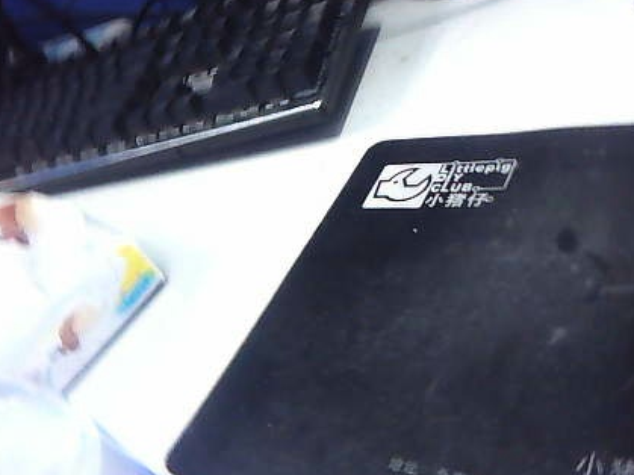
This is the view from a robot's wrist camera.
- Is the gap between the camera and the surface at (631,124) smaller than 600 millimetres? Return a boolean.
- True
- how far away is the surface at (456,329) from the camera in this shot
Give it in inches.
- 10.1 inches.
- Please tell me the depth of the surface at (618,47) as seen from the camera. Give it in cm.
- 35.3 centimetres.
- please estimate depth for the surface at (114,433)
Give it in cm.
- 29.9 centimetres.
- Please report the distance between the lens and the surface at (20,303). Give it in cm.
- 31.1 centimetres.
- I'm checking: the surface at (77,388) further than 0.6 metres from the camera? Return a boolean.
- False
